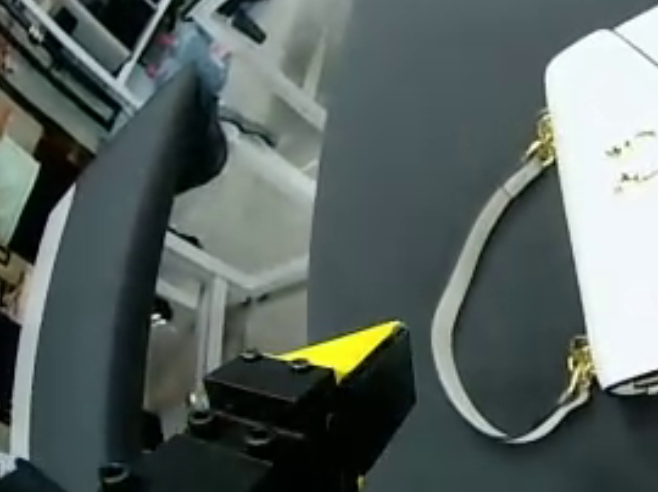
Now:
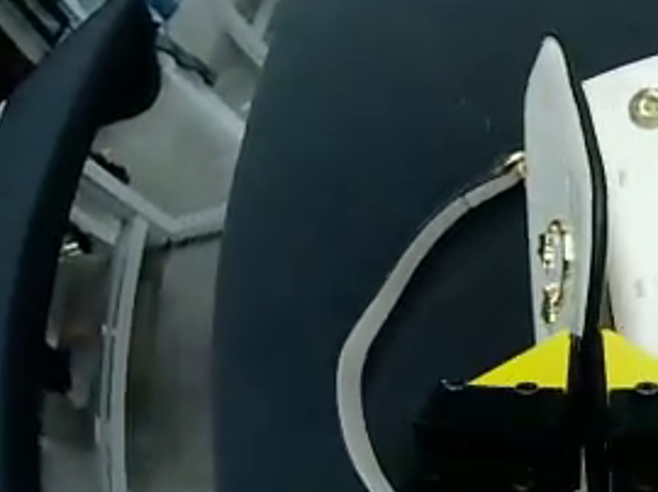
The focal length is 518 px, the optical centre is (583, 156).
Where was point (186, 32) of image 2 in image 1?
[241, 101]
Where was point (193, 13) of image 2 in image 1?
[243, 84]
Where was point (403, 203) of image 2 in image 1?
[450, 206]
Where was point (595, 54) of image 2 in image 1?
hidden
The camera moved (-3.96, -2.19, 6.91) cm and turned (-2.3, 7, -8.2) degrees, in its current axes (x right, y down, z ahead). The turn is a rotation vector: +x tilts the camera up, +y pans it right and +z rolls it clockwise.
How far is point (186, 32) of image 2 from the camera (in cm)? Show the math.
In image 1: (241, 101)
Lens distortion: too large to triangulate
Depth ≈ 215.2 cm
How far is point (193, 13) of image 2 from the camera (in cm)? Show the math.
In image 1: (243, 84)
Lens distortion: too large to triangulate
Depth ≈ 225.3 cm
